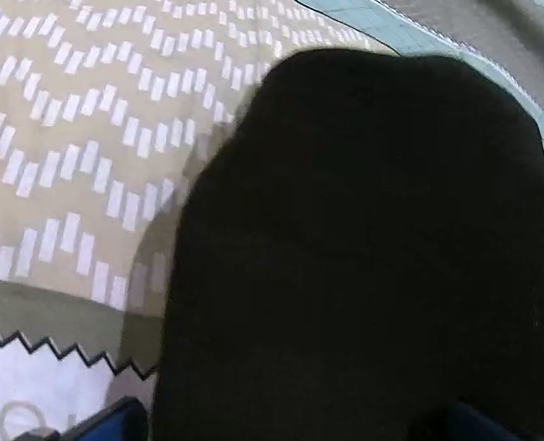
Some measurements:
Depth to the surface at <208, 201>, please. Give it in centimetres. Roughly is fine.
About 16 cm from the camera.
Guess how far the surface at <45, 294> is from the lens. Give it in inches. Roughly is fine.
Roughly 6 in.
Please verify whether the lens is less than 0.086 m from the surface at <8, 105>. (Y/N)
N
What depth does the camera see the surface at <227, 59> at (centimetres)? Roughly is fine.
Depth: 25 cm.
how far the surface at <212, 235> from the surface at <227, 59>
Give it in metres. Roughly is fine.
Roughly 0.13 m.
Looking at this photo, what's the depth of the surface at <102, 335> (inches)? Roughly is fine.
About 6 in from the camera.
